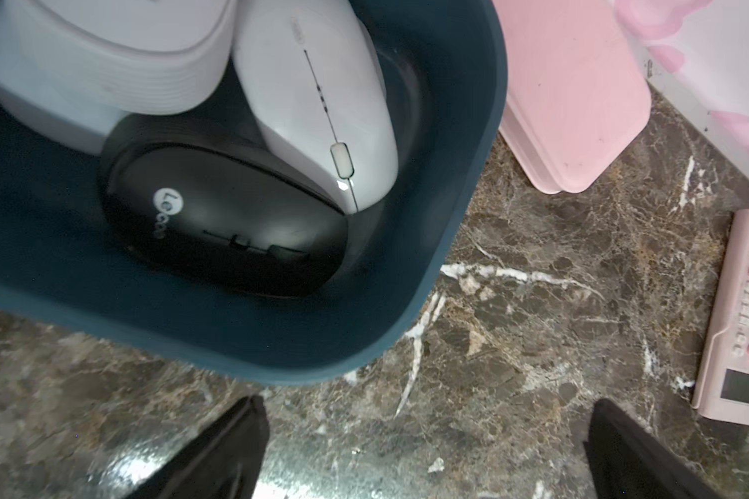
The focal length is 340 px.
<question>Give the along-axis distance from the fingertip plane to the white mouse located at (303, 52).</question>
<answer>Around 101 mm forward.</answer>
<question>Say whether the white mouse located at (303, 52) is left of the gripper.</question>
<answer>yes</answer>
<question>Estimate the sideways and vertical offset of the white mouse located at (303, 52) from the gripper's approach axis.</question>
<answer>Go 53 mm left and 85 mm up.</answer>
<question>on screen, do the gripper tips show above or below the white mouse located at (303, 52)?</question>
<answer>The gripper tips appear below the white mouse located at (303, 52) in the picture.</answer>
